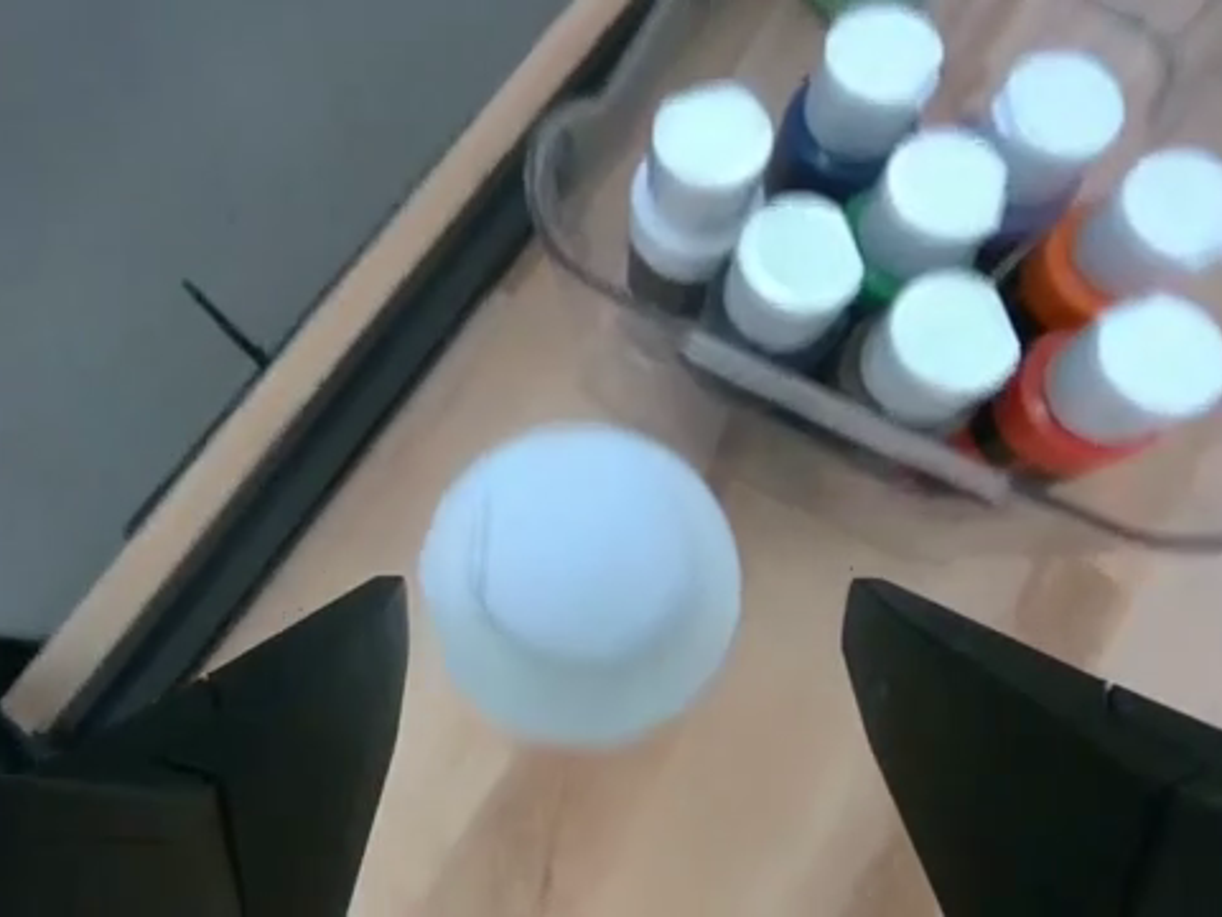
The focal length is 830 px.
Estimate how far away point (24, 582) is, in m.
1.072
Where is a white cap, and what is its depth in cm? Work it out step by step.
Location: (1136, 380)
Edges: (1112, 306), (1159, 430)
Size in the image = √((1159 − 1112)² + (430 − 306)²) = 133 px
True size ≈ 2.7 cm
Distance = focal length × true size / size in the image = 830 × 2.7 / 133 = 16.8 cm
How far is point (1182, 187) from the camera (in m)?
0.174
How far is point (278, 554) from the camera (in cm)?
25.9
